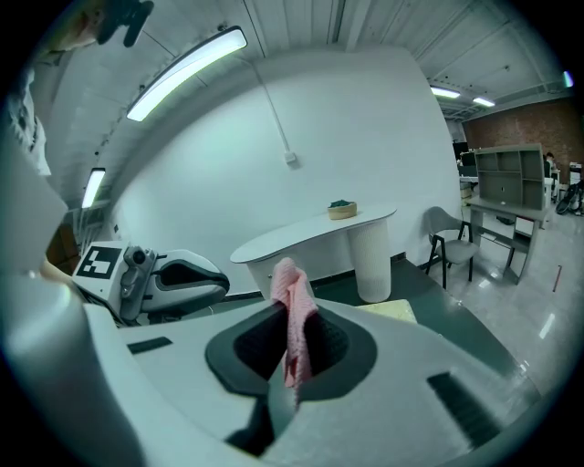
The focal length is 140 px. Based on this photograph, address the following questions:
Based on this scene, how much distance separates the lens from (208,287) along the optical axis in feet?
0.427

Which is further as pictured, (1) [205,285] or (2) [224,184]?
(2) [224,184]

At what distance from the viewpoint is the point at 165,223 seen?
4.586 feet

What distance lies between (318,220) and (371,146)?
880mm

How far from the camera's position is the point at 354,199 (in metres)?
1.209

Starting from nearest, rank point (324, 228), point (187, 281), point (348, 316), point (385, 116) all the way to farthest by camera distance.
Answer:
point (348, 316) → point (187, 281) → point (324, 228) → point (385, 116)

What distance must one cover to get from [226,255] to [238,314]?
1.598m

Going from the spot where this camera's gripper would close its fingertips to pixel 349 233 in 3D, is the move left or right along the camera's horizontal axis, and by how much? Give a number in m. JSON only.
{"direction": "right", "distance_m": 0.411}

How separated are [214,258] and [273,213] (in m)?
0.910

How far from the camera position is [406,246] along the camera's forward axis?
127.7cm

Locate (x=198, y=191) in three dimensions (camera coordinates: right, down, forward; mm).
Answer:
(-1028, -411, 1293)

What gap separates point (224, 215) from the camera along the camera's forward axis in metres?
1.348

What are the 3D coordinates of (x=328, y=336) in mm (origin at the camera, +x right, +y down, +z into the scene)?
(19, 58, 62)

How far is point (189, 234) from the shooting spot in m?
1.424

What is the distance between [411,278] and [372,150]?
1278 mm

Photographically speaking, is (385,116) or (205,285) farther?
(385,116)

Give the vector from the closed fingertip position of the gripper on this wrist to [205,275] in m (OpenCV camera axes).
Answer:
(-0.096, 0.003, 0.035)

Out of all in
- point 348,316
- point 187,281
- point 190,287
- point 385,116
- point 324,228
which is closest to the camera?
point 348,316

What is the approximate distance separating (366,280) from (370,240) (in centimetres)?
35.4

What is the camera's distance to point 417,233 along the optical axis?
122.3cm

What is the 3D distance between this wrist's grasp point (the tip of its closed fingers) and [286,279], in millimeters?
11

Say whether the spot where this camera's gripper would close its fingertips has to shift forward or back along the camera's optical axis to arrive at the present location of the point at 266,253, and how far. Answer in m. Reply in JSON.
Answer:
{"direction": "forward", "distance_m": 0.670}

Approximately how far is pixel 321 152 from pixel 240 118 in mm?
882

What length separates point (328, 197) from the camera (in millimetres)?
1230

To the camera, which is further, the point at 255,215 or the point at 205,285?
the point at 255,215

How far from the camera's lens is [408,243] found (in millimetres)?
1266

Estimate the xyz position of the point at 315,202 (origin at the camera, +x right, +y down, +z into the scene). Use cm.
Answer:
(20.9, -25.0, 125.2)
